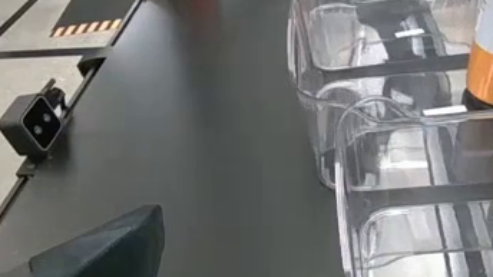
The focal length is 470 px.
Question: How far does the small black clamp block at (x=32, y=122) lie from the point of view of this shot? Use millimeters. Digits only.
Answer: 442

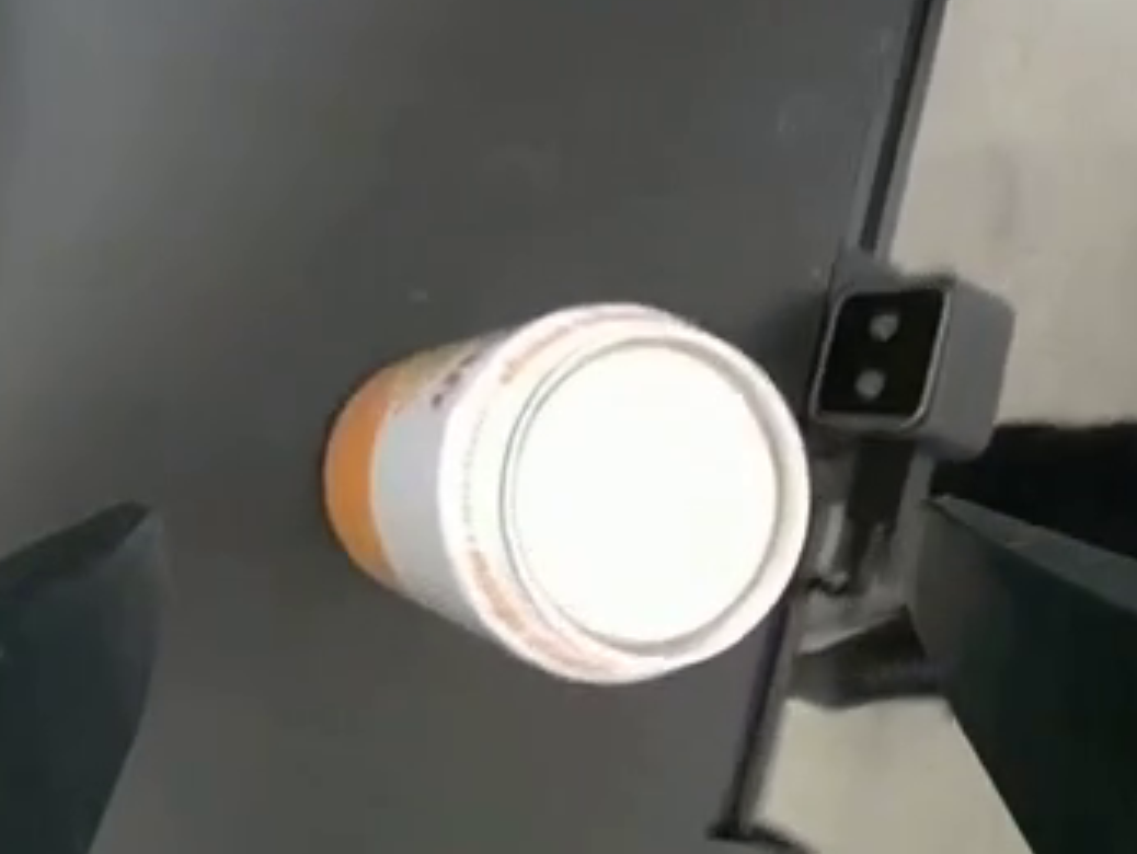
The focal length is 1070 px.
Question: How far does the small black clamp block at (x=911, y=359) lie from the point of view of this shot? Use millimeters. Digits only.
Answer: 285

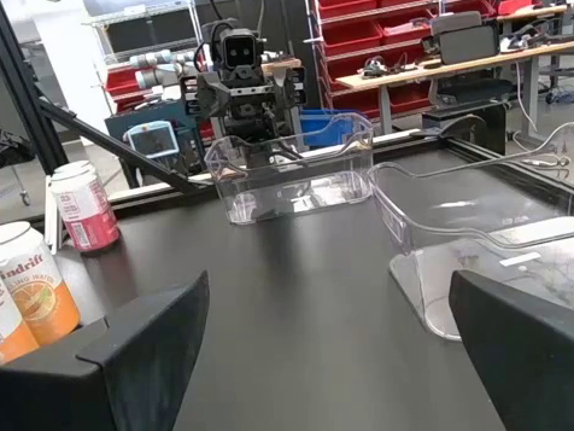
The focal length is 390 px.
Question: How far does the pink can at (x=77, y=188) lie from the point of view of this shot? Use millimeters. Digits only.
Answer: 578

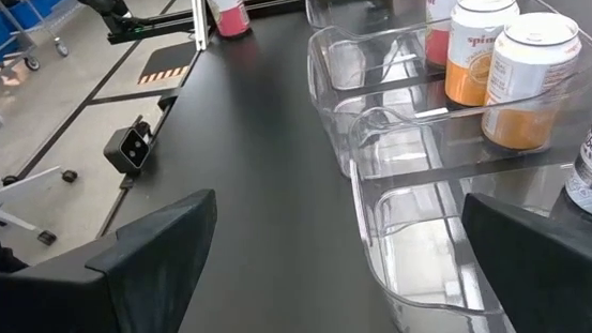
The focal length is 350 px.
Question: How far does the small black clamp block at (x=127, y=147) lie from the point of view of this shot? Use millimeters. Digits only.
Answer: 451

